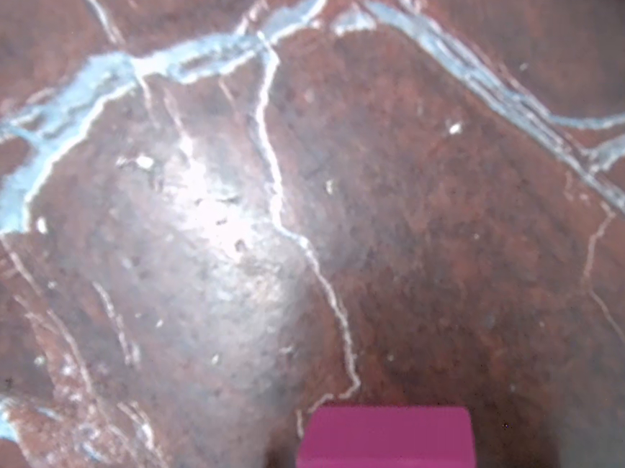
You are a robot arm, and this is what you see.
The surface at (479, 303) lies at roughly 8.4 centimeters from the camera.
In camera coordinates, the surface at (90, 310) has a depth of 10.1 centimeters.
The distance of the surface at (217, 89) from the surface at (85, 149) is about 2.6 centimeters.
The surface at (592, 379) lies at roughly 8.2 centimeters from the camera.
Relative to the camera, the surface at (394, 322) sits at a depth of 8.9 centimeters.
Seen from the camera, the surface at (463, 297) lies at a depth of 8.5 centimeters.
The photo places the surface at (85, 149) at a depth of 9.4 centimeters.
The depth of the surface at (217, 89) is 8.6 centimeters.
